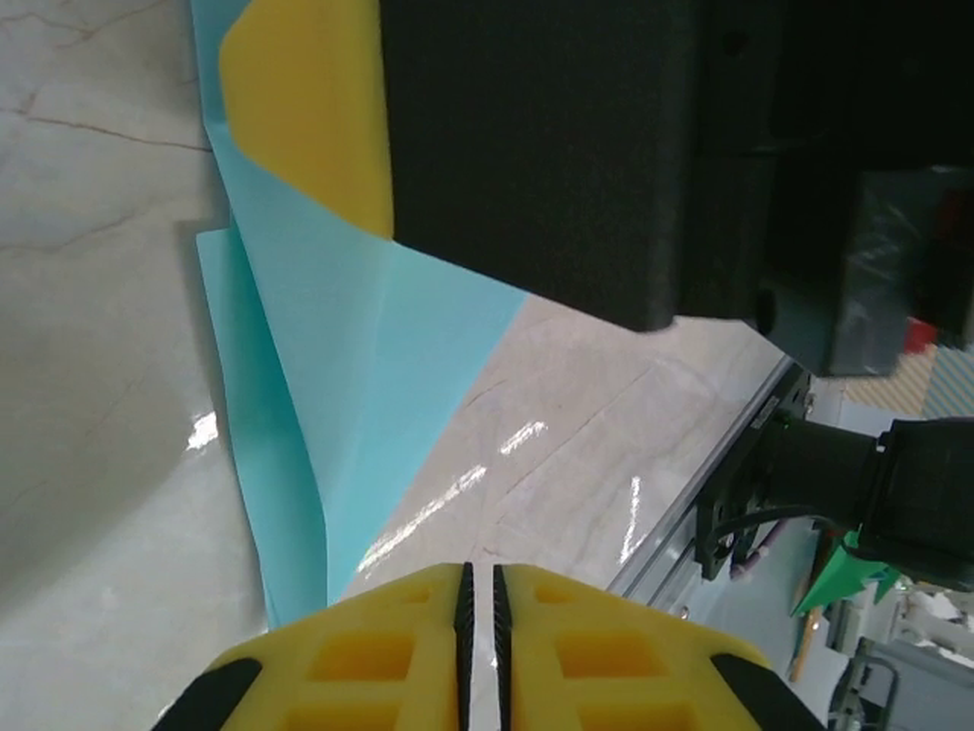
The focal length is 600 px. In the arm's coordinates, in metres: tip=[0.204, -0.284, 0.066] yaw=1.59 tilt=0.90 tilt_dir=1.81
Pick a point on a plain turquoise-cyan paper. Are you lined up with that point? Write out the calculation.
Plain turquoise-cyan paper: at (356, 338)
Going straight down, the gripper lands at: (291, 495)
Error right in the picture ~ 0.019 m
Error up in the picture ~ 0.030 m
Picture right, in the arm's axes = (cos(yaw), sin(yaw)) = (cos(1.59), sin(1.59)) = (-0.019, 1.000)
Picture up, in the arm's axes = (-sin(yaw), cos(yaw)) = (-1.000, -0.019)
Move = error right * picture right + error up * picture up = 0.019 * (-0.019, 1.000) + 0.030 * (-1.000, -0.019) = (-0.030, 0.018) m
New position = tip + move = (0.204, -0.284) + (-0.030, 0.018) = (0.174, -0.266) m
Length of the move = sqrt((-0.030)**2 + 0.018**2) = 0.035 m
Lined up (within 0.02 m)? 0.035 >= 0.02, so no
